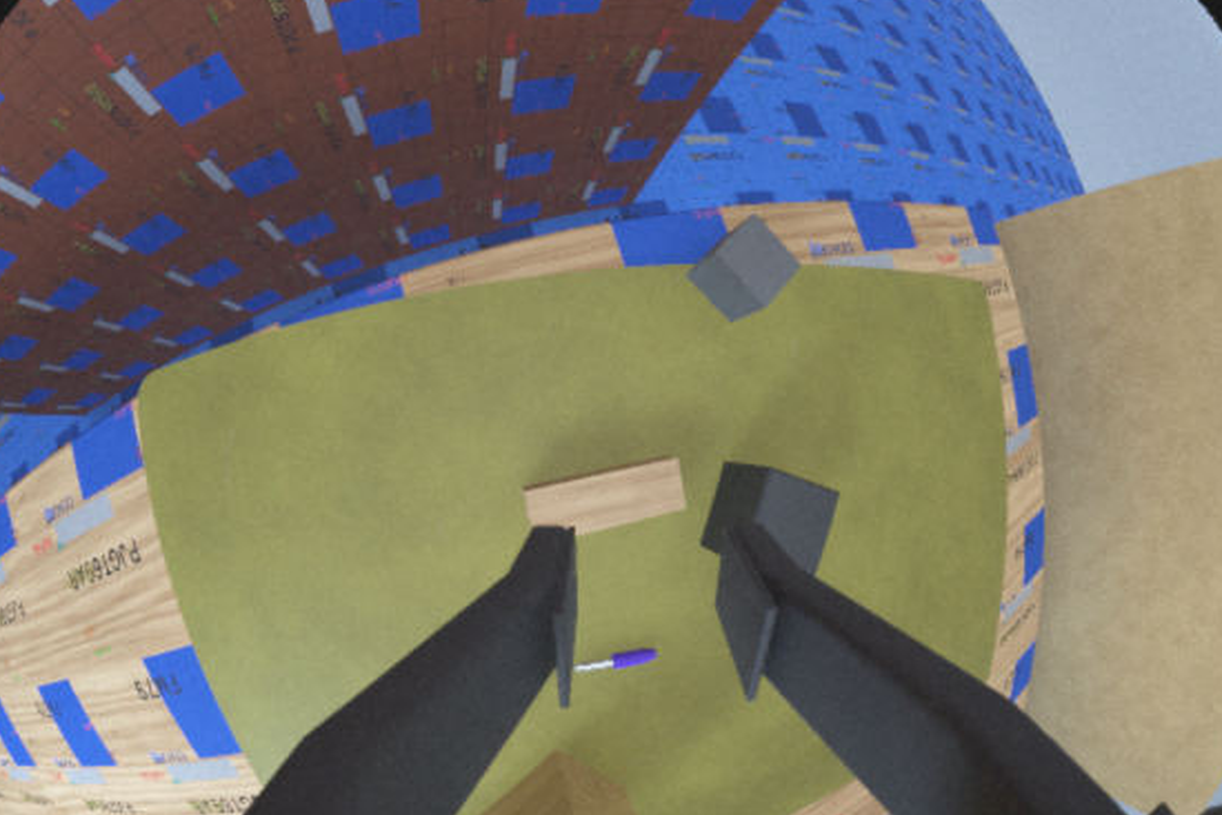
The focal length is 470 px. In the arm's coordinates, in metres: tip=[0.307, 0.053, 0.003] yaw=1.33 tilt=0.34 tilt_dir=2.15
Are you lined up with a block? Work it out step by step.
Block: pixel (607, 496)
Spot straight below the gripper: (585, 514)
Gap right in the picture ≈ 0.009 m
Gap up in the picture ≈ 0.007 m
Picture right, in the arm's axes = (cos(yaw), sin(yaw)) = (cos(1.33), sin(1.33)) = (0.238, 0.971)
Picture up, in the arm's axes = (-sin(yaw), cos(yaw)) = (-0.971, 0.238)
Move = gap right * picture right + gap up * picture up = 0.009 * (0.238, 0.971) + 0.007 * (-0.971, 0.238) = (-0.005, 0.010) m
Target = tip + move = (0.307, 0.053) + (-0.005, 0.010) = (0.302, 0.063) m
Distance to move = sqrt((-0.005)^2 + 0.010^2) = 0.011 m
Lined up (within 0.02 m)? 0.011 < 0.02, so yes
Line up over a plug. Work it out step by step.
Plug: pixel (620, 660)
Spot straight below the gripper: (585, 514)
Gap right in the picture ≈ 0.019 m
Gap up in the picture ≈ -0.072 m
Picture right, in the arm's axes = (cos(yaw), sin(yaw)) = (cos(1.33), sin(1.33)) = (0.238, 0.971)
Picture up, in the arm's axes = (-sin(yaw), cos(yaw)) = (-0.971, 0.238)
Move = gap right * picture right + gap up * picture up = 0.019 * (0.238, 0.971) + (-0.072) * (-0.971, 0.238) = (0.074, 0.001) m
Target = tip + move = (0.307, 0.053) + (0.074, 0.001) = (0.381, 0.054) m
Distance to move = sqrt(0.074^2 + 0.001^2) = 0.074 m
Lined up to begin with (within 0.02 m)? 0.074 >= 0.02, so no
